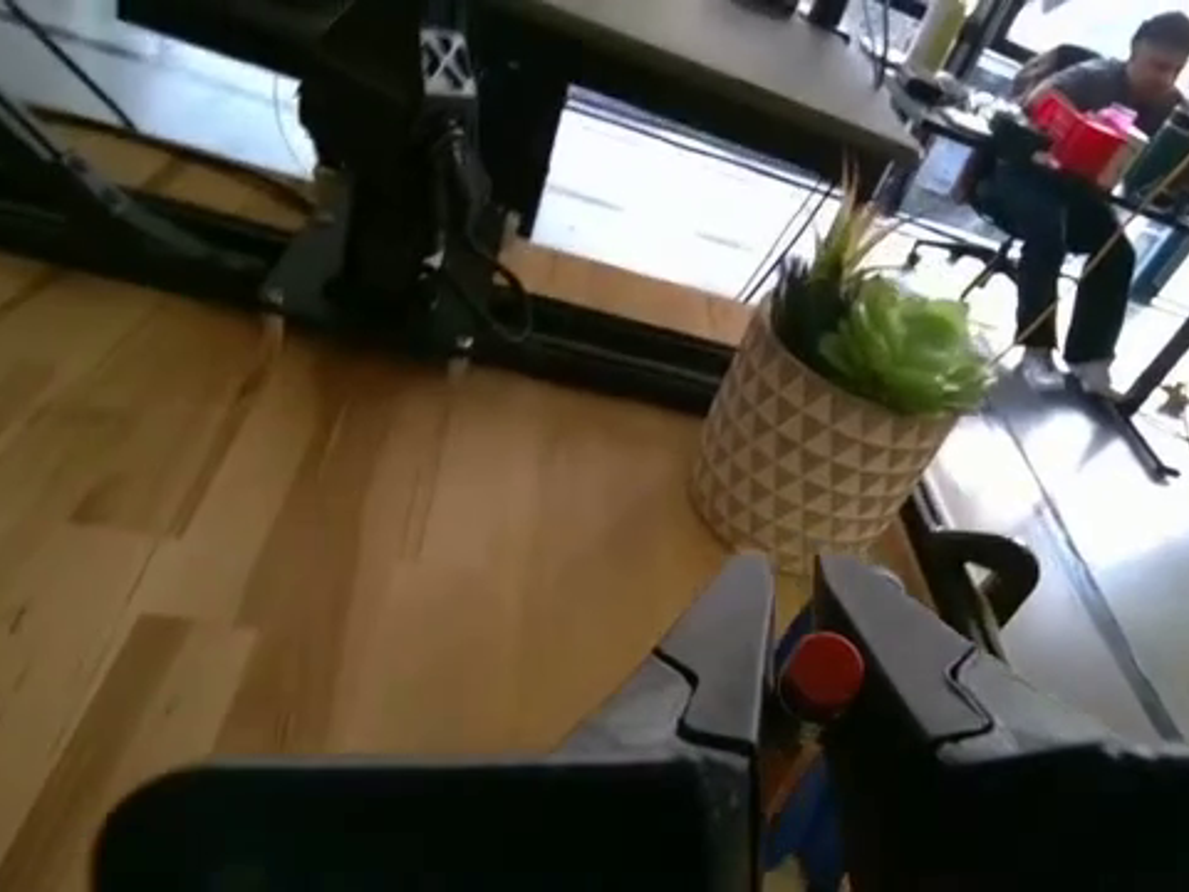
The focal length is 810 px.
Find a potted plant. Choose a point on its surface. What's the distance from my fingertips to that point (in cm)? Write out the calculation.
Where the fingertips would meet: at (794, 584), depth ≈ 10.9 cm
Potted plant: at (858, 372), depth ≈ 40.1 cm
Forward = object depth - fingertip depth = 40.1 - 10.9 = 29.2 cm
Right of the fingertips ≈ 6.0 cm
Down from the fingertips ≈ -5.5 cm
Total distance = √(forward² + right² + down²) = √(29.2² + 6.0² + (-5.5)²) = 30.3 cm
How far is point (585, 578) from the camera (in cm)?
41.3
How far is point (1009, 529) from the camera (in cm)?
215.5
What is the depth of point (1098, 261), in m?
2.88
